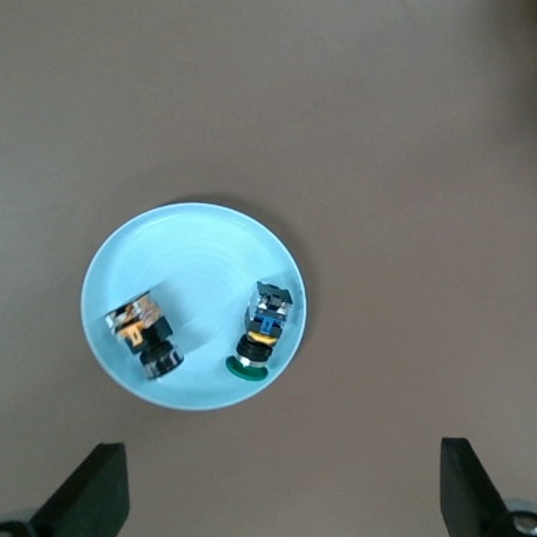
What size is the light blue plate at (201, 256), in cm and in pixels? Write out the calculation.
Physical span ≈ 18.7 cm
Edges: (81, 306), (305, 306)
Span in pixels = 305 - 81 = 224 px
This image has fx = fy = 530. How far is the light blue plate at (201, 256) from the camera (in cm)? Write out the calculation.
Depth = focal length · physical span / span in pixels = 530 · 18.7 / 224 = 44.2 cm
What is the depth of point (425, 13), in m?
0.43
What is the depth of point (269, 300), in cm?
43.8
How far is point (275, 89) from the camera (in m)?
0.43
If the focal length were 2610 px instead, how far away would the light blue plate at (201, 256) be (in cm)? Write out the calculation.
Depth = focal length · physical span / span in pixels = 2610 · 18.7 / 224 = 217.9 cm
